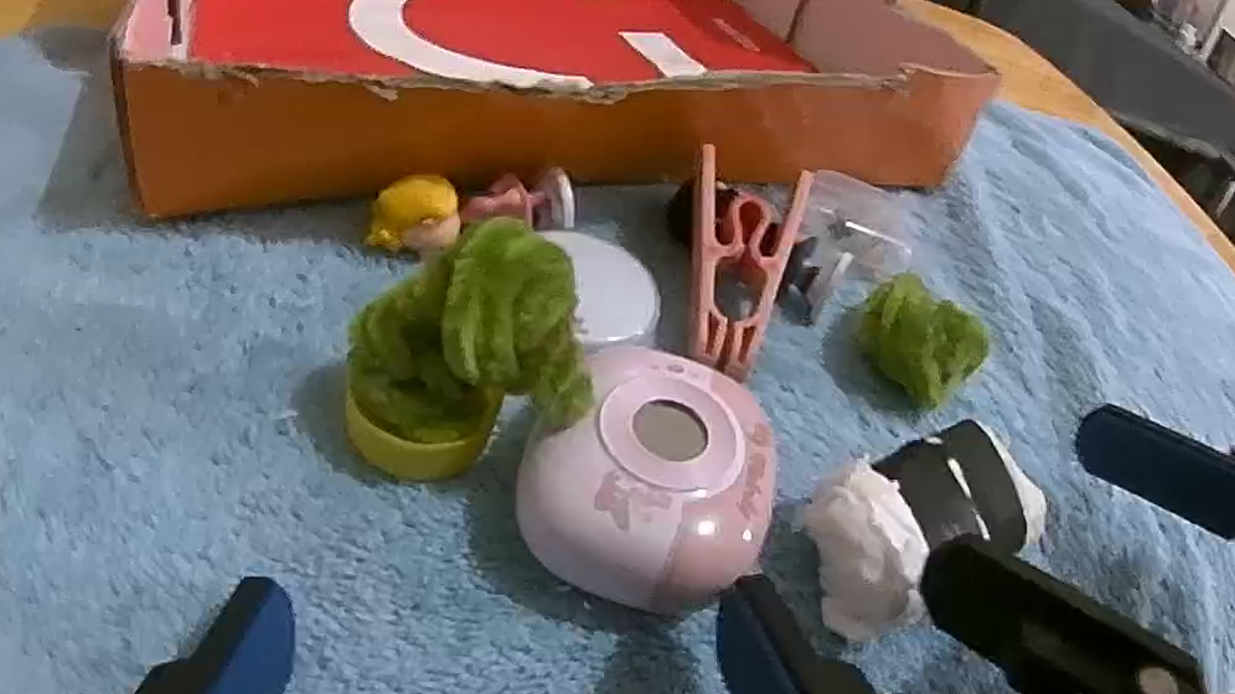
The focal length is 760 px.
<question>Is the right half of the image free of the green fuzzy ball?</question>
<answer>no</answer>
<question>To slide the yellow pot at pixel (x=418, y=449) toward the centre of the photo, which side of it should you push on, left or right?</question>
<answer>left</answer>
